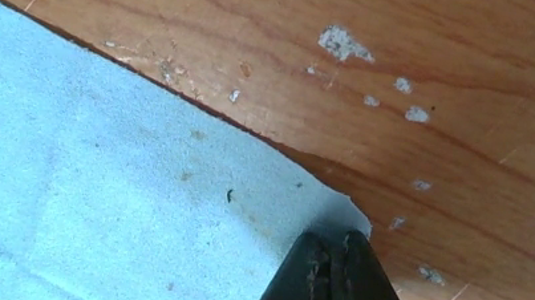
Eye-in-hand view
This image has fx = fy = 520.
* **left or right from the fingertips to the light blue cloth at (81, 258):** left
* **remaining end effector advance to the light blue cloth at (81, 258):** 0.7 centimeters
